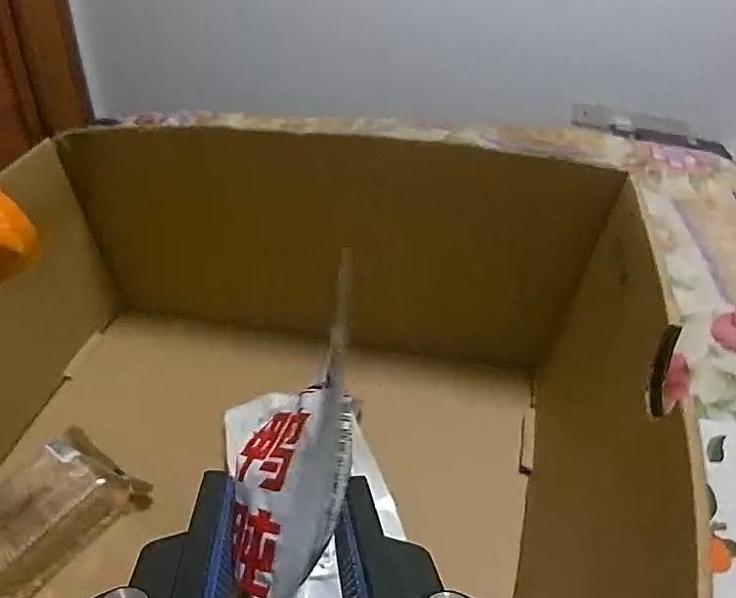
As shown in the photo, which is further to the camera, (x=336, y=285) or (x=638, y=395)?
(x=336, y=285)

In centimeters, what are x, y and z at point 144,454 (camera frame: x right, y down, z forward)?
(-10.8, 7.6, 27.2)

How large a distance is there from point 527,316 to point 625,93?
1.832 m

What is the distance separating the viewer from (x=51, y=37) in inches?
66.87

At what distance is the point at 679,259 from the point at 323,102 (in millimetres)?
1431

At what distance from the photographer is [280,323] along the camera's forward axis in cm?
33.8

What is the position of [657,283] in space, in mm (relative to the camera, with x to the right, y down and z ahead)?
(95, -6, 180)

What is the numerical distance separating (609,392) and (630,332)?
0.023 m

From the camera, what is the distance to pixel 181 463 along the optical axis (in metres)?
0.268

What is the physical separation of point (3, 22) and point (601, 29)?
166.6 centimetres

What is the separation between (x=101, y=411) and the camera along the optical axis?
0.963 ft

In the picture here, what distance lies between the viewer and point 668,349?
165 millimetres

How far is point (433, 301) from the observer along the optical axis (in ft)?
1.003

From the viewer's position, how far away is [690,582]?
103 millimetres

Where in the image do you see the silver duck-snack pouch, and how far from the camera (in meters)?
(289, 489), 0.098 meters

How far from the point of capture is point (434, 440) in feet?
0.921

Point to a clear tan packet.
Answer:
(35,528)

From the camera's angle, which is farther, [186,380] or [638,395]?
[186,380]

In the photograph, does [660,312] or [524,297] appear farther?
[524,297]
